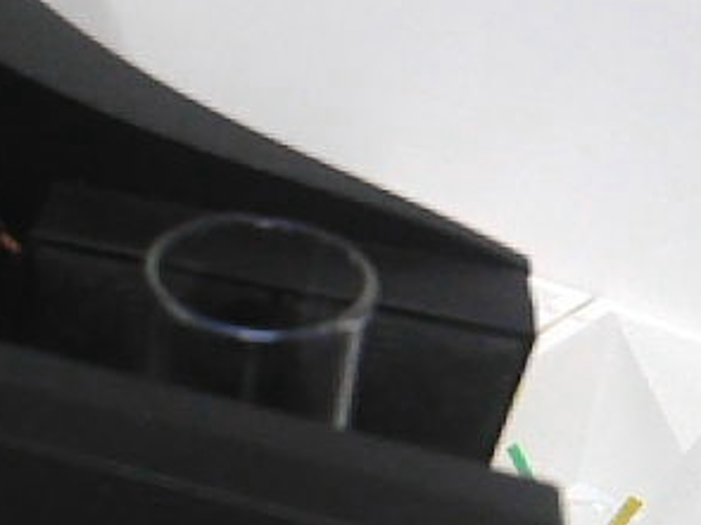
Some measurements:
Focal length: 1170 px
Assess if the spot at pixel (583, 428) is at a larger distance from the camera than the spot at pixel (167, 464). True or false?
True.
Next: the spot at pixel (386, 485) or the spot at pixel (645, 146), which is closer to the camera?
The spot at pixel (386, 485).
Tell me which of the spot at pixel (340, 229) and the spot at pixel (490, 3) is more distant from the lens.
The spot at pixel (490, 3).
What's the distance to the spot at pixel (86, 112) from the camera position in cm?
Roughly 12.2 centimeters.
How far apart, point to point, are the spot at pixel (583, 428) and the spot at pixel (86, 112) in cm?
Roughly 55.4 centimeters.
